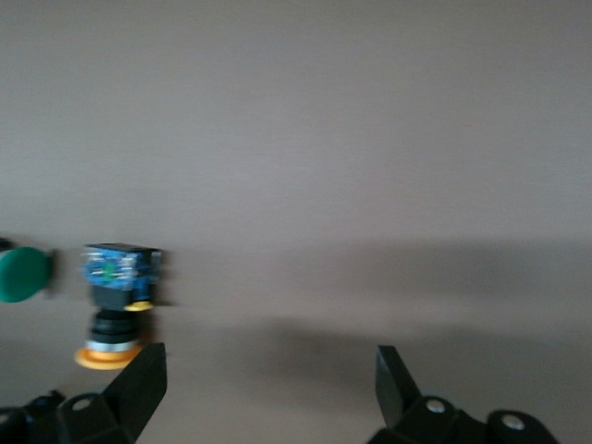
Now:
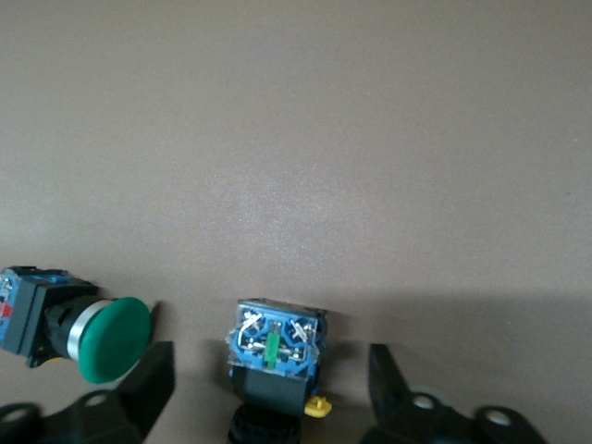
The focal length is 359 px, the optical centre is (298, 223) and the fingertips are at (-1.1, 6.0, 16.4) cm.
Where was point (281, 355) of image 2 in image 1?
[114, 277]
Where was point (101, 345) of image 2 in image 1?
[5, 278]
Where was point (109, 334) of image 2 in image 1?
[10, 271]
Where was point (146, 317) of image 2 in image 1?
[41, 260]
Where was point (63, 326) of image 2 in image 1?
out of view
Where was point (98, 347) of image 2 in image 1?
[4, 279]
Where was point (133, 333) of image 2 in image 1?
[30, 270]
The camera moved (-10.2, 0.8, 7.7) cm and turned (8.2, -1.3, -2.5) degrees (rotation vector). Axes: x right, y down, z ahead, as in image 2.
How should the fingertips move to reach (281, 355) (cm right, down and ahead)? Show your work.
In image 1: (114, 277)
Lens distortion: small
With the camera's turn undone = (114, 277) rotated by (-8.2, 1.3, 2.5) degrees = (115, 322)
Shift in x = 115 - 281 = -166 px
Pixels from centre = 115 - 298 = -183 px
Depth = (focal length * move right - pixels from centre * move ahead) / shift = (359 * (-10.2) - (-183) * 7.7) / (-166) = (-3661.8 - (-1409.1)) / (-166) = -2252.7 / (-166) = 13.6 cm
Right of the camera = (x - centre x) * depth / focal length = (281 - 298) * 13.6 / 359 = -0.6 cm
Down from the camera = (y - centre y) * depth / focal length = (355 - 223) * 13.6 / 359 = 5.0 cm
From the fingertips = (right, down, depth) - fingertips = (-0.6, 5.0, 13.6) - (-1.1, 6.0, 16.4) = (0.5, -1.0, -2.8) cm
Between the fingers? maybe
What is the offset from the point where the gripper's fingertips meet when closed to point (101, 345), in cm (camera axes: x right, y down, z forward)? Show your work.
In image 1: (5, 278)
Lens distortion: small
With the camera's turn undone = (5, 278) rotated by (-8.2, 1.3, 2.5) degrees = (7, 318)
Shift in x = 7 - 101 = -94 px
Pixels from centre = 7 - 298 = -291 px
Depth = (focal length * move right - pixels from centre * move ahead) / shift = (359 * (-10.2) - (-291) * 7.7) / (-94) = (-3661.8 - (-2240.7)) / (-94) = -1421.1 / (-94) = 15.1 cm
Right of the camera = (x - centre x) * depth / focal length = (101 - 298) * 15.1 / 359 = -8.3 cm
Down from the camera = (y - centre y) * depth / focal length = (345 - 223) * 15.1 / 359 = 5.1 cm
From the fingertips = (right, down, depth) - fingertips = (-8.3, 5.1, 15.1) - (-1.1, 6.0, 16.4) = (-7.2, -0.9, -1.3) cm
Between the fingers? no
